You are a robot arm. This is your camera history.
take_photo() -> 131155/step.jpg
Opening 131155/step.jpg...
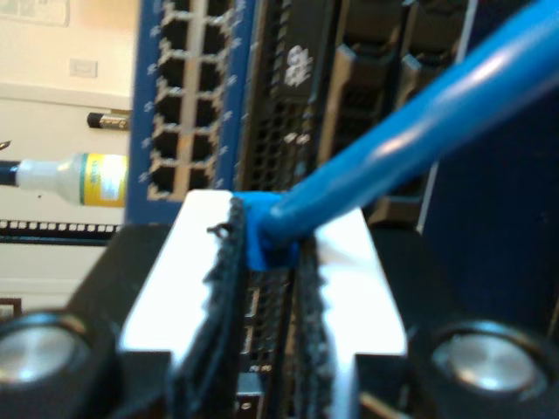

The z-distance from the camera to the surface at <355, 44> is 211 mm.
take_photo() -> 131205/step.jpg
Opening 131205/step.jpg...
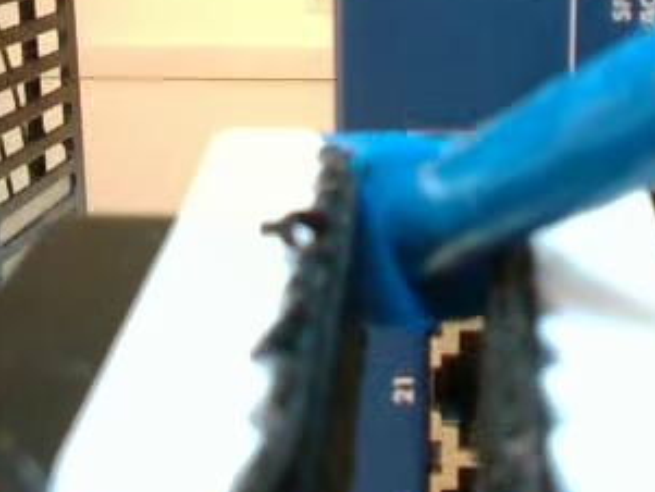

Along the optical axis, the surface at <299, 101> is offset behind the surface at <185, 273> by 3124 mm.
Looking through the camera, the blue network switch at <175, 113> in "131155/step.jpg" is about 220 mm away.
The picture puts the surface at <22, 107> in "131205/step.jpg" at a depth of 497 mm.
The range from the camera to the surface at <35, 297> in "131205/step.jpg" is 86 mm.
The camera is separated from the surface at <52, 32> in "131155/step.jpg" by 2713 mm.
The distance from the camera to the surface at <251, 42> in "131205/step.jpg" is 2951 mm.
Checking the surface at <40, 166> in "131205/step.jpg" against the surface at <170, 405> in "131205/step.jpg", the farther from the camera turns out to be the surface at <40, 166> in "131205/step.jpg".
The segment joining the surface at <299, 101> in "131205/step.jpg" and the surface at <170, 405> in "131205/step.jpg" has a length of 3159 mm.
